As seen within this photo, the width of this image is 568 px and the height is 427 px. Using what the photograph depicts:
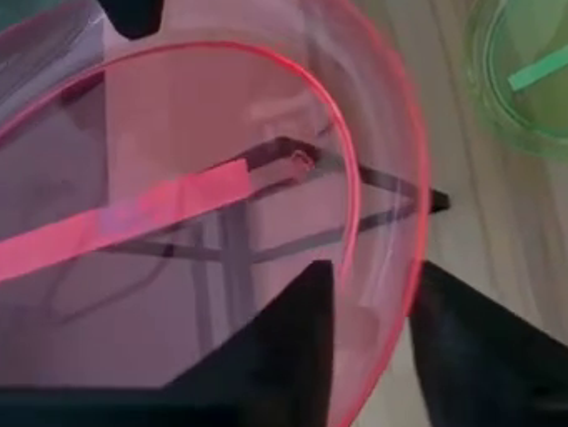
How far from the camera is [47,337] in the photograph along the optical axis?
158 mm

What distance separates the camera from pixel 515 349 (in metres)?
0.067

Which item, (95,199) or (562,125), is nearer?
(95,199)

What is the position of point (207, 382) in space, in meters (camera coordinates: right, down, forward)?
(-0.008, 0.019, 0.062)

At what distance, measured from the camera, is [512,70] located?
1.178 ft

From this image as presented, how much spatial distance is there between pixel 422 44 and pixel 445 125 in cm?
7.1

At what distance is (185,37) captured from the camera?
0.167 metres

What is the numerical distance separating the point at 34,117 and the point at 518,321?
15.8cm

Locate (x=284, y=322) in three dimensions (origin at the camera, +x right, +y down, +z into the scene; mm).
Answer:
(0, 15, 77)

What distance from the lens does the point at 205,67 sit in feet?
0.544

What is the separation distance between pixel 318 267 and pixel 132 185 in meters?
0.087

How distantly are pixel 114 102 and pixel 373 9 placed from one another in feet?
1.083

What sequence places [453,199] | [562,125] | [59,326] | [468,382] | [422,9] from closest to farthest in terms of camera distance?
[468,382], [59,326], [562,125], [453,199], [422,9]

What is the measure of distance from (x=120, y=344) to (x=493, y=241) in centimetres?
27.7

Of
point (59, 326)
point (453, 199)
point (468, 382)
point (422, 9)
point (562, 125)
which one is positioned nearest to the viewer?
point (468, 382)

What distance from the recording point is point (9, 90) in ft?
0.580

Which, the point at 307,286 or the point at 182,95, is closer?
the point at 307,286

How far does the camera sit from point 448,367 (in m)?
0.082

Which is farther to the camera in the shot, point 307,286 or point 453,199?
point 453,199

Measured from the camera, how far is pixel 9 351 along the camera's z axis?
158mm

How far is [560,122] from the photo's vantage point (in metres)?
0.334

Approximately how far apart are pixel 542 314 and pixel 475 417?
296 millimetres

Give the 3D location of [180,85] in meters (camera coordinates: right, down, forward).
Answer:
(-0.031, -0.039, 0.168)
